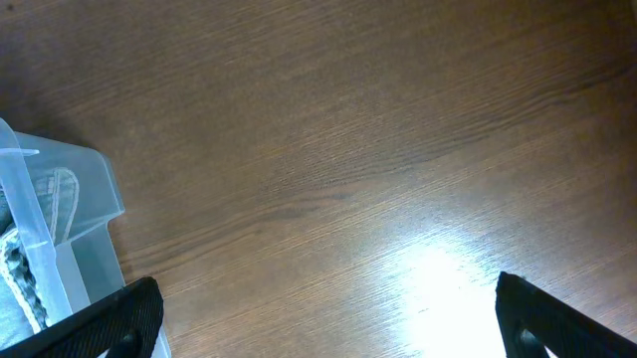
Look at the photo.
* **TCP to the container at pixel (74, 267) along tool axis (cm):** 9.3
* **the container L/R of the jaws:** left
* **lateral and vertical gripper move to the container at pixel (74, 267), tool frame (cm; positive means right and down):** [-15.8, 6.9]
